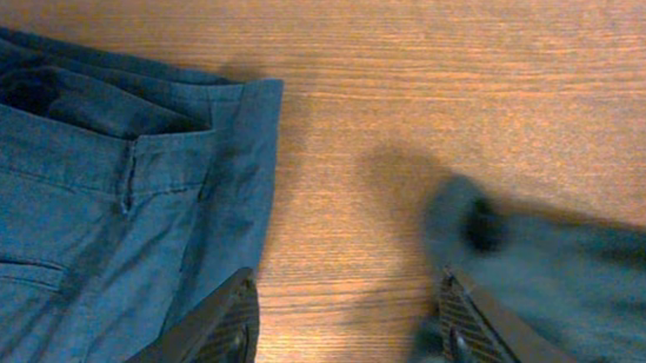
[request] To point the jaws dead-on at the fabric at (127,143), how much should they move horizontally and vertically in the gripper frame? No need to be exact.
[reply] left by 15 centimeters, down by 4 centimeters
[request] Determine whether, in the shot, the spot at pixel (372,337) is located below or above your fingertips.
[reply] below
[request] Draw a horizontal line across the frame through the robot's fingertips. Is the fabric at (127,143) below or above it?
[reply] above
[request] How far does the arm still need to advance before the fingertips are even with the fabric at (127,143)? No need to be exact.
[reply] 16 centimeters
